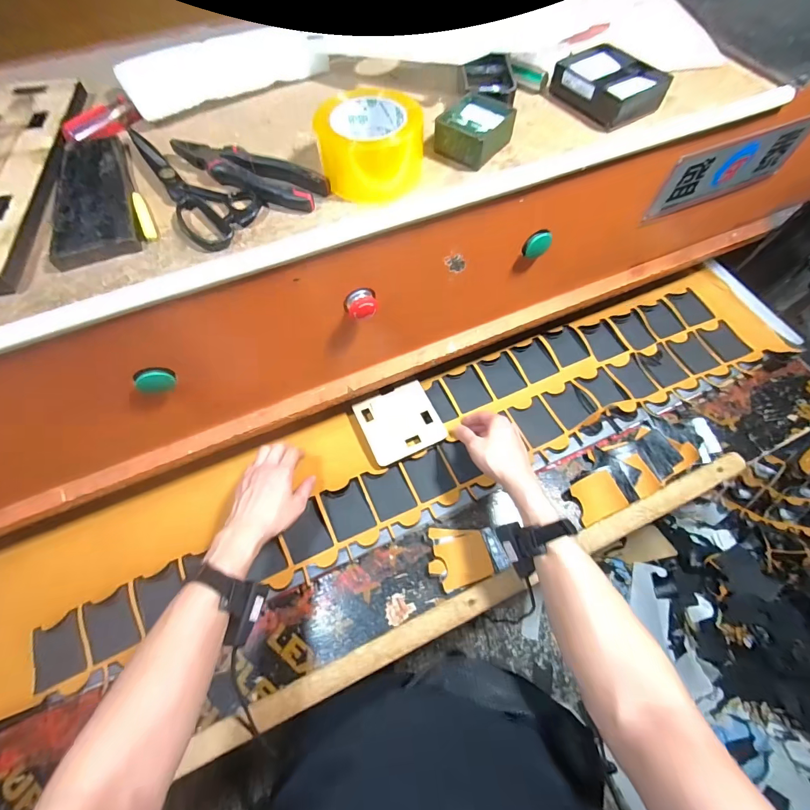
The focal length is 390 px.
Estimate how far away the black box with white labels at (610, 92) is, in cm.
48.2
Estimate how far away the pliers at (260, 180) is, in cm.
42.7
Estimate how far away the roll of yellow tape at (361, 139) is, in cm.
42.6
